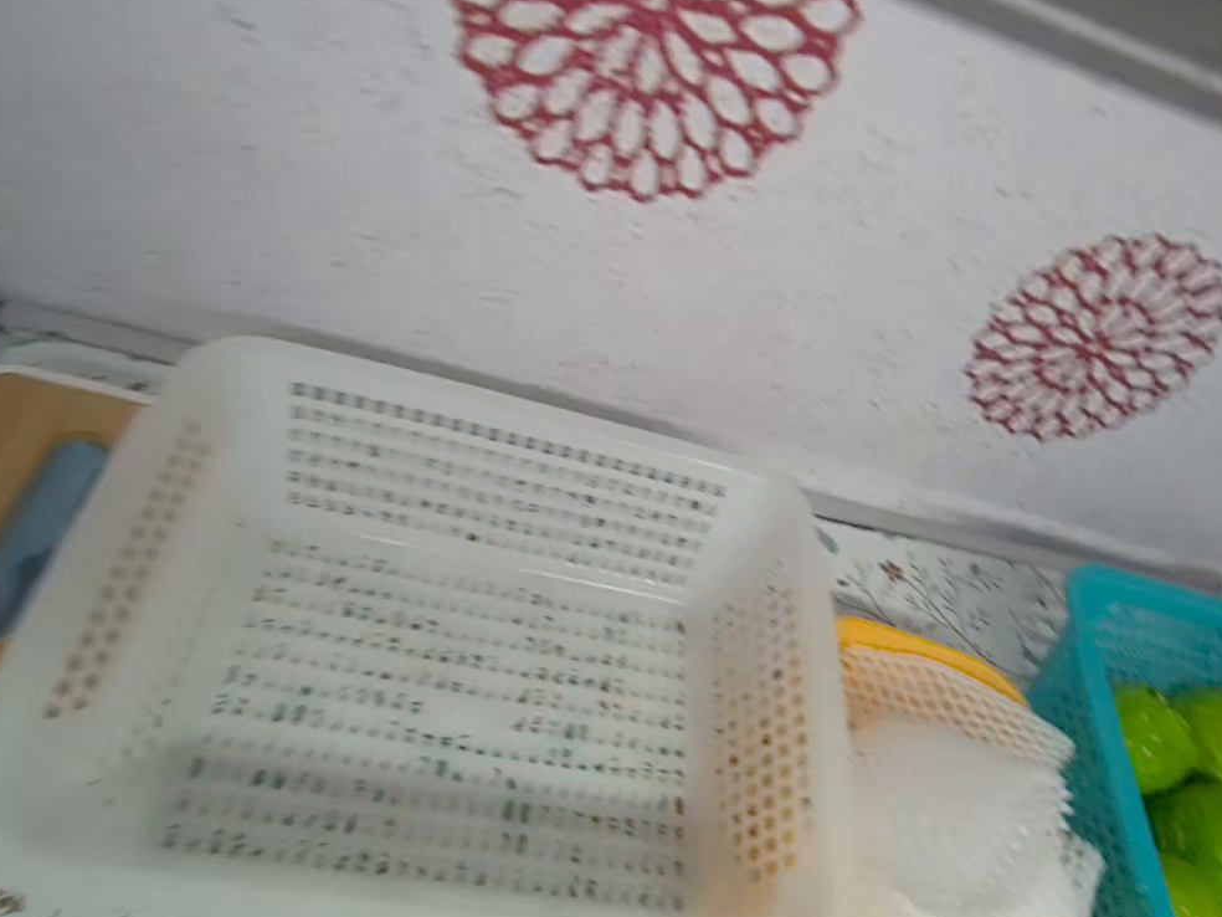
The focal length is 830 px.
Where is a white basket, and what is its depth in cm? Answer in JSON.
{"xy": [419, 675], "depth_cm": 46.5}
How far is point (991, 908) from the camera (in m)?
0.394
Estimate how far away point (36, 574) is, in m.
0.383
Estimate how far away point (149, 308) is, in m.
0.564
